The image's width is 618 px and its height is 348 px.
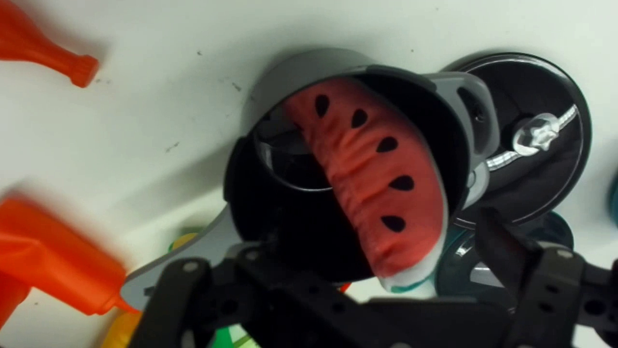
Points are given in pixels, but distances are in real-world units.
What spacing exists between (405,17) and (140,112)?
169 mm

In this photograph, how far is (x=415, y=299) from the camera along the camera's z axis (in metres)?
0.098

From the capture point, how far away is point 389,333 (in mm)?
74

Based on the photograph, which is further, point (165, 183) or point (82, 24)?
point (165, 183)

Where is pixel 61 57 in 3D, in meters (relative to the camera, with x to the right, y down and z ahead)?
(-0.125, -0.059, 0.177)

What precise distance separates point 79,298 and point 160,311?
0.188m

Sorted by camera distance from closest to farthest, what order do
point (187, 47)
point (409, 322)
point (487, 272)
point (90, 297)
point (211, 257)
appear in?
1. point (409, 322)
2. point (211, 257)
3. point (187, 47)
4. point (90, 297)
5. point (487, 272)

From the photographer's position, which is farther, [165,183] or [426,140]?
[165,183]

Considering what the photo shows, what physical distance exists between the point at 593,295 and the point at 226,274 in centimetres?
11.6

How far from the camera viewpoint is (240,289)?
4.43 inches

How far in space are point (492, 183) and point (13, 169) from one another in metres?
0.308

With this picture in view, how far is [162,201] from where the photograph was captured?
243 mm

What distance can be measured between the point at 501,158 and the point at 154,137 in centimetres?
22.6

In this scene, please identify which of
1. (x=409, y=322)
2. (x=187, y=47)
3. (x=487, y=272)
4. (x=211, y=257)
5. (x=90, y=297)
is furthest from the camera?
(x=487, y=272)

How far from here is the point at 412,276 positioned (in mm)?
159

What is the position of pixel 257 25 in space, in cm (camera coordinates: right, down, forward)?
(-3.0, -8.5, 20.2)

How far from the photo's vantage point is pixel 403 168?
171 mm

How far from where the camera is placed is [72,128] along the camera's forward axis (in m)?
0.212

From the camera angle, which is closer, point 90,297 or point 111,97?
point 111,97

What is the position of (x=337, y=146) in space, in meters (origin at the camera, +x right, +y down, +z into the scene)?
(0.014, -0.015, 0.185)

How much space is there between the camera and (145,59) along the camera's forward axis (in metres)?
0.201

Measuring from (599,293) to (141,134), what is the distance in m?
0.232

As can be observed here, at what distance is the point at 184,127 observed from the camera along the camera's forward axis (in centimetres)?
22.2
